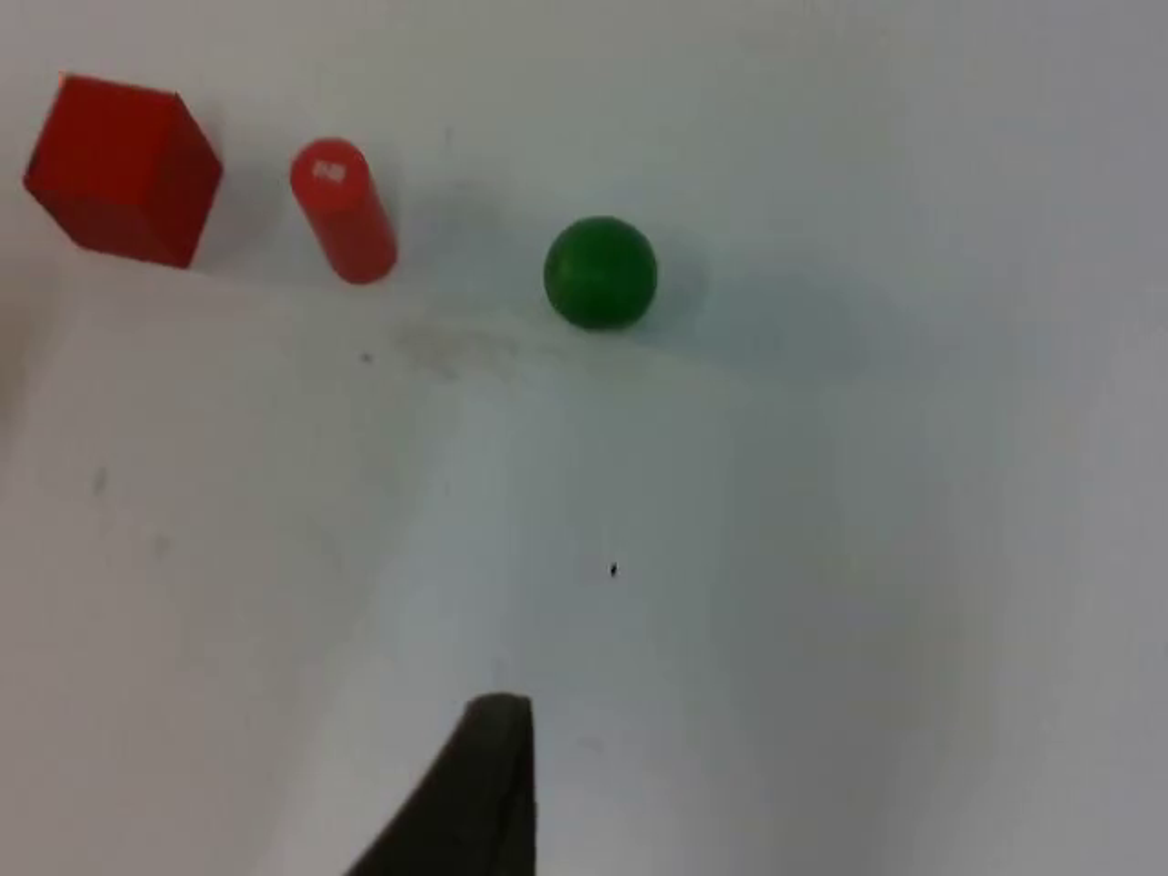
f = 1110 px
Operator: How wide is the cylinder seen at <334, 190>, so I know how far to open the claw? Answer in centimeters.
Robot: 2.7 cm
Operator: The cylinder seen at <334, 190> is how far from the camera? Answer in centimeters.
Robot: 40.6 cm
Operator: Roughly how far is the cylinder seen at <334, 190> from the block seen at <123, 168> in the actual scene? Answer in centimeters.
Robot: 8.5 cm
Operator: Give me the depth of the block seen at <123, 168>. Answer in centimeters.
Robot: 42.2 cm
